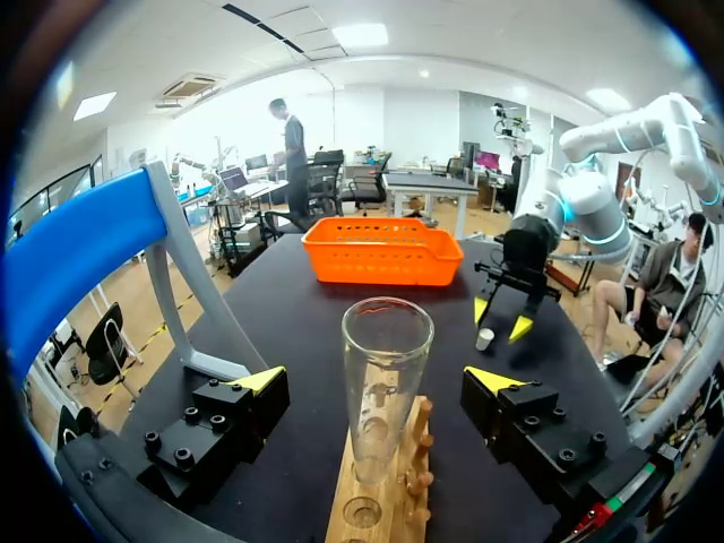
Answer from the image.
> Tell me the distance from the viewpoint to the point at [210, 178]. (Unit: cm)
197.5 centimetres
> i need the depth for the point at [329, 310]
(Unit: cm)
38.9 centimetres
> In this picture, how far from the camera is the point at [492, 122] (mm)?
3939 millimetres
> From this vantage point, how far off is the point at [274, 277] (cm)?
47.8 centimetres
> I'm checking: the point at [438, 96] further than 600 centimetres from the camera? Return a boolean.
false
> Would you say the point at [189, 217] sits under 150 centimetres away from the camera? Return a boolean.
false
